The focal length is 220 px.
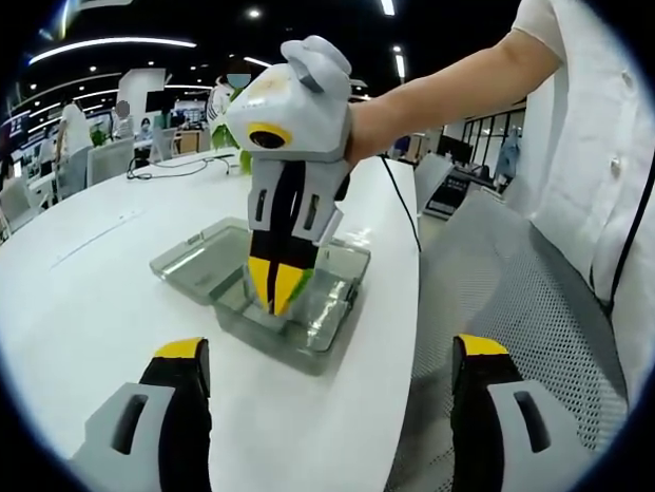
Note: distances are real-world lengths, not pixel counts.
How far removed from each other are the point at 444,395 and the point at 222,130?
0.778 metres

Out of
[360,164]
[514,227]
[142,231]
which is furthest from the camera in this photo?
[360,164]

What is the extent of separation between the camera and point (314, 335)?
21.3 centimetres

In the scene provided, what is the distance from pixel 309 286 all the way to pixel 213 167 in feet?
2.467

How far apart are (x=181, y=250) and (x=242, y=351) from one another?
163 millimetres

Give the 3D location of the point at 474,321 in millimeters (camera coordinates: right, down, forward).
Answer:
(158, 82, 192)

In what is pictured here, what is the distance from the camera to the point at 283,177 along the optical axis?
0.170m

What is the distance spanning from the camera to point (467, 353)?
80 mm

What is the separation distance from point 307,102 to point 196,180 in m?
0.667

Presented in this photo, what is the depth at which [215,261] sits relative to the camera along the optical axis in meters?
0.252

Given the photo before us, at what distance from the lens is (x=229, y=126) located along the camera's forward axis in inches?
4.50

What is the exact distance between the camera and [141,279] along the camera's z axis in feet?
0.732

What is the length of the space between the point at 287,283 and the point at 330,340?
2.17 inches

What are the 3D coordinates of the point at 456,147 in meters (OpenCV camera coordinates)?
(1.904, -1.455, 2.658)

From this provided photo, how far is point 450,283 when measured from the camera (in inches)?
10.66

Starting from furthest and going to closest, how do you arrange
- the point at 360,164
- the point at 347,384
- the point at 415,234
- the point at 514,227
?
the point at 360,164
the point at 415,234
the point at 514,227
the point at 347,384

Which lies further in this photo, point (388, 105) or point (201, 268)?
point (201, 268)

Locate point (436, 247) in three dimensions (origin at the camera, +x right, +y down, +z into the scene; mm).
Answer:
(194, 3, 364)

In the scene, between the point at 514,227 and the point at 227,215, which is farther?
the point at 227,215

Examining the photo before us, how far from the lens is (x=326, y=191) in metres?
0.158

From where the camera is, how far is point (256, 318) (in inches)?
8.57

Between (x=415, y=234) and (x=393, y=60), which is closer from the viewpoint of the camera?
(x=415, y=234)
